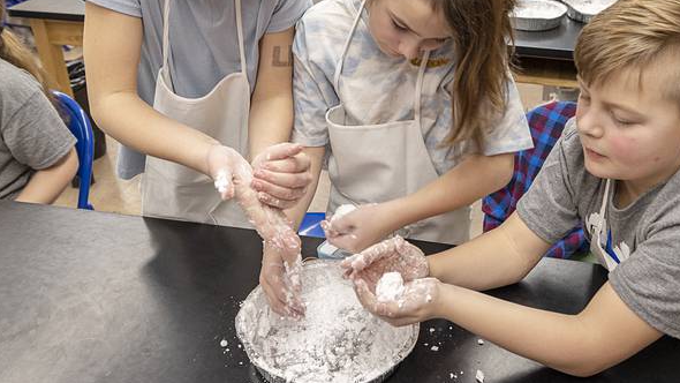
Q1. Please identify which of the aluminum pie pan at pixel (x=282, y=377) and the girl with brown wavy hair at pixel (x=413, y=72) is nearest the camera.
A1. The aluminum pie pan

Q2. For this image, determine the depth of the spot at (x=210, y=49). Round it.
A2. 129 cm

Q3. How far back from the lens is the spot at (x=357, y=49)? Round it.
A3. 124 cm

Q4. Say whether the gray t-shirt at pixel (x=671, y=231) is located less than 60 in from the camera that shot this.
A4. Yep

